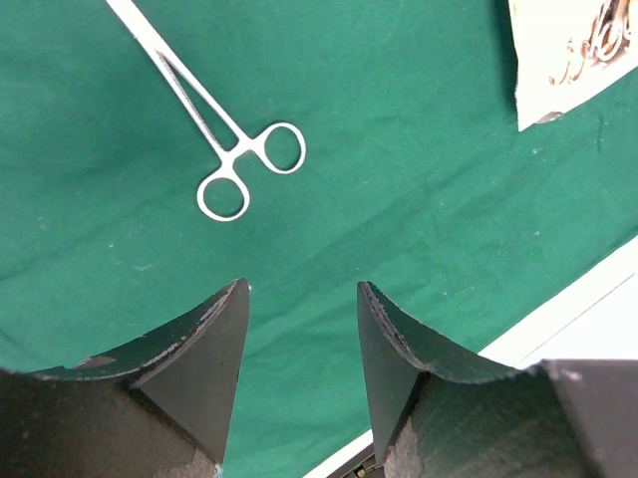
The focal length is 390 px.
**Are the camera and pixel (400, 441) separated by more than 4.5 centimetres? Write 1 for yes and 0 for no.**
1

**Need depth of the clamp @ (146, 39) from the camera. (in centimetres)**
Approx. 18.2 centimetres.

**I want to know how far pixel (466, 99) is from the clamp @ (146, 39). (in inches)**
Approx. 7.9 inches.

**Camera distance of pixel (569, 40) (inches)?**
Approx. 10.6 inches.

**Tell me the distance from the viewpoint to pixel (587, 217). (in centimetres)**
Approx. 38.8 centimetres.

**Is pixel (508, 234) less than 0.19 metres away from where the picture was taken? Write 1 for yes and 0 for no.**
0

